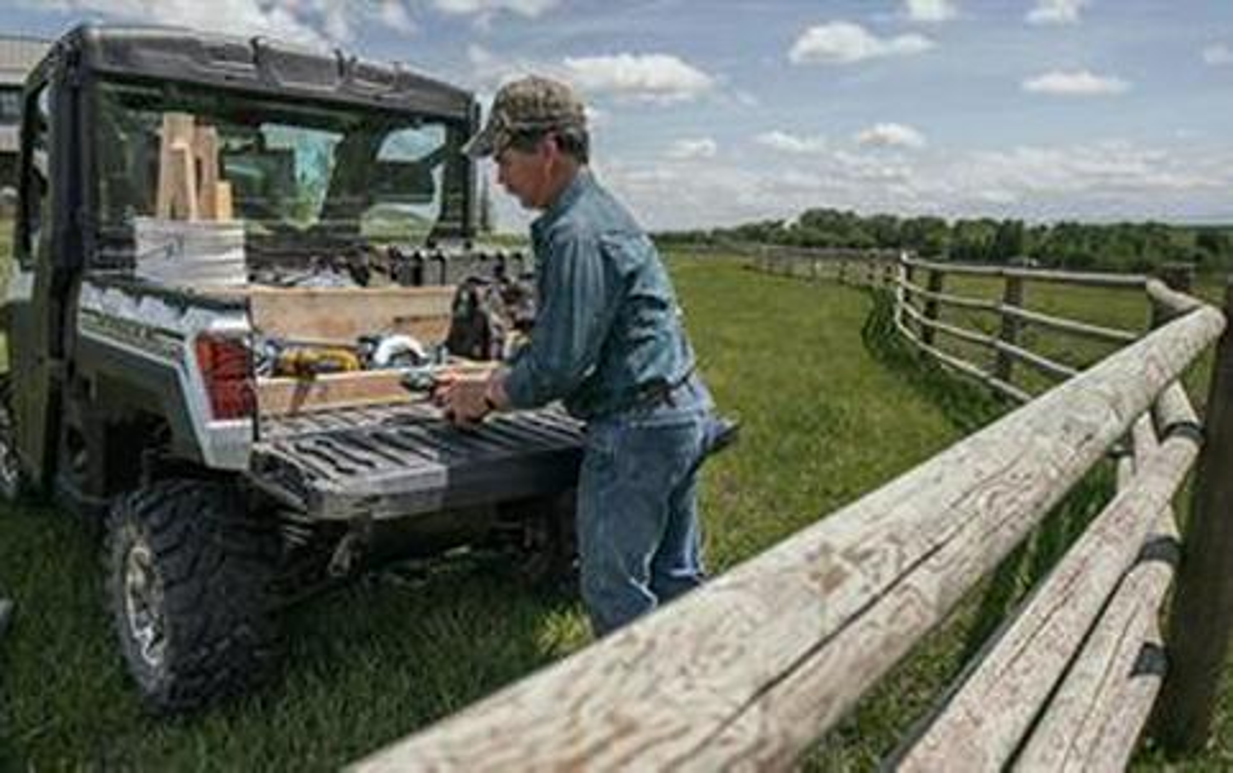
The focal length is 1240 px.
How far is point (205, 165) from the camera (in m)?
4.918
